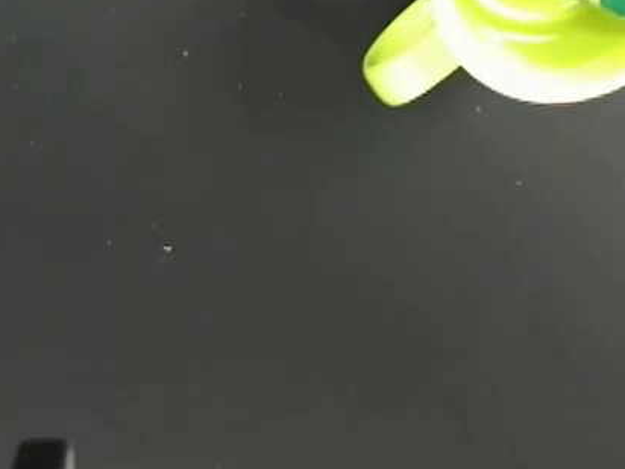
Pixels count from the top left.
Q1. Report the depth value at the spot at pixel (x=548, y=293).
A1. The spot at pixel (x=548, y=293) sits about 54.3 cm away.

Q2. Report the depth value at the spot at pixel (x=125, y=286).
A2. The spot at pixel (x=125, y=286) sits about 56.0 cm away.

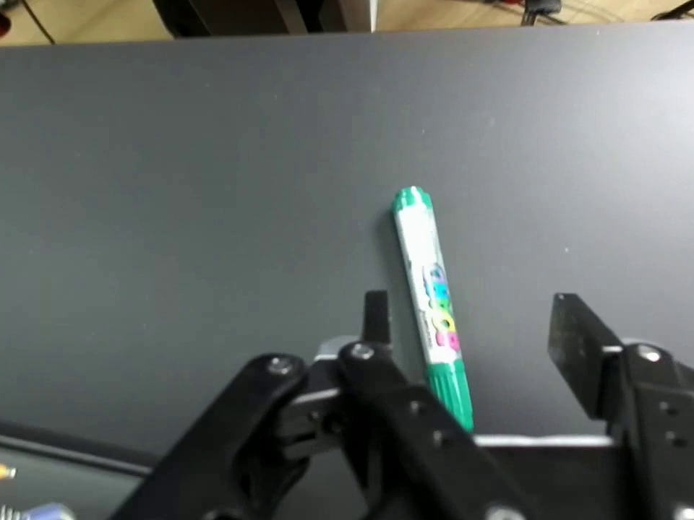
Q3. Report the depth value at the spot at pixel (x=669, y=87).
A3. The spot at pixel (x=669, y=87) sits about 26.6 cm away.

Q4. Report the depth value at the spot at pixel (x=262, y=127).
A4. The spot at pixel (x=262, y=127) sits about 30.0 cm away.

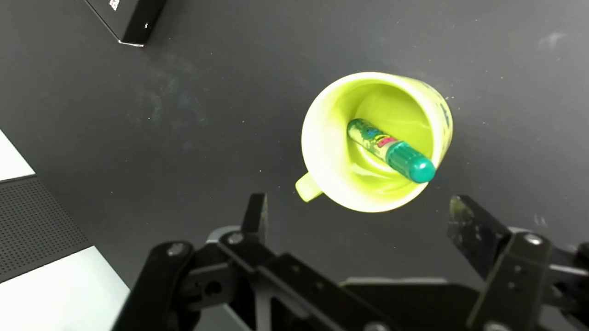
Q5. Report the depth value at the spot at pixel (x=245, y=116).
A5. The spot at pixel (x=245, y=116) sits about 36.8 cm away.

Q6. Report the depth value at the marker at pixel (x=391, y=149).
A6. The marker at pixel (x=391, y=149) sits about 20.6 cm away.

